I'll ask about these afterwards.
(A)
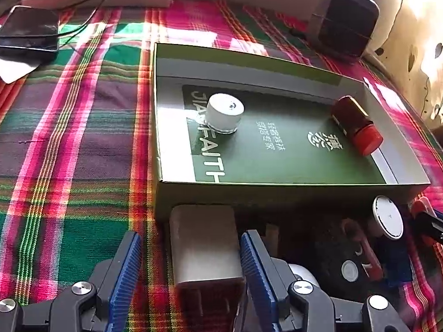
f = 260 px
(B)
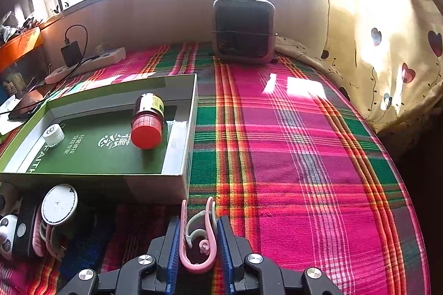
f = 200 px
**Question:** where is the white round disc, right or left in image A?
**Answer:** Right

